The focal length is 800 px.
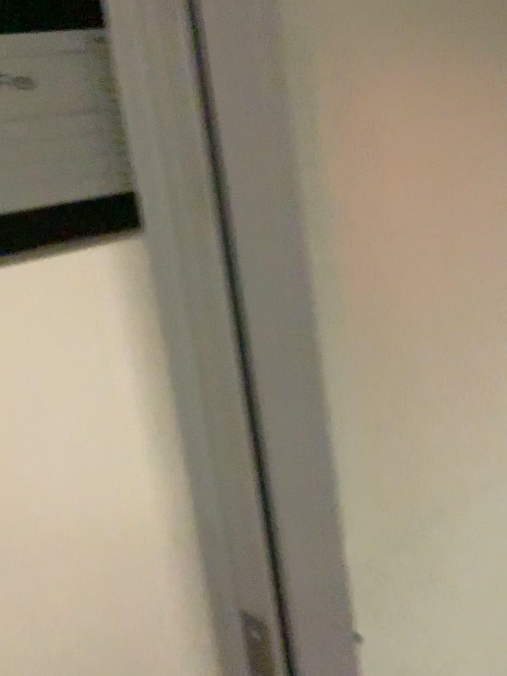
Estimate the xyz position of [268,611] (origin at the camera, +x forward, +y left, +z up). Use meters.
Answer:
(0.63, -0.01, -0.21)

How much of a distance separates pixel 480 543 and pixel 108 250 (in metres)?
0.63

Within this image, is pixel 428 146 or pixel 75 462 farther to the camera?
pixel 428 146

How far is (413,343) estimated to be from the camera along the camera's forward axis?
2.93 ft

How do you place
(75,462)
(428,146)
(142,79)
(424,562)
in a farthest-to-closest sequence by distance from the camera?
(424,562)
(428,146)
(75,462)
(142,79)

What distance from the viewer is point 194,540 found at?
2.25 feet

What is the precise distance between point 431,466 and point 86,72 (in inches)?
23.6

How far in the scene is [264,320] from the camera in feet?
1.85

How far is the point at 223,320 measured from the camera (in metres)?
0.57

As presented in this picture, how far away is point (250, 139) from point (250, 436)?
215mm

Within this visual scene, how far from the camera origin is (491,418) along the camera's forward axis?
99 cm

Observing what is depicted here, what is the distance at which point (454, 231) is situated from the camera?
894mm

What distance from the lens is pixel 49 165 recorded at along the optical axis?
0.60m

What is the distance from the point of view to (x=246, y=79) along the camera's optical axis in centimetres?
53

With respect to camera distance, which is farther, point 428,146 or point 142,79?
point 428,146

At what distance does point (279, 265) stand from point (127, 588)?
328mm

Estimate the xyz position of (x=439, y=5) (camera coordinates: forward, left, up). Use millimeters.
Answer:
(842, -196, 351)

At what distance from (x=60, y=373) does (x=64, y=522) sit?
0.41 feet

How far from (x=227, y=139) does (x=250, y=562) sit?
1.05ft

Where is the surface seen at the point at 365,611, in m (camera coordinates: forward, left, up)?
(0.92, -0.13, -0.31)

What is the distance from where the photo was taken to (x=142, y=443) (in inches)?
27.1

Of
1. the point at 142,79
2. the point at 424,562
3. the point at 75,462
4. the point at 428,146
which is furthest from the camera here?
the point at 424,562
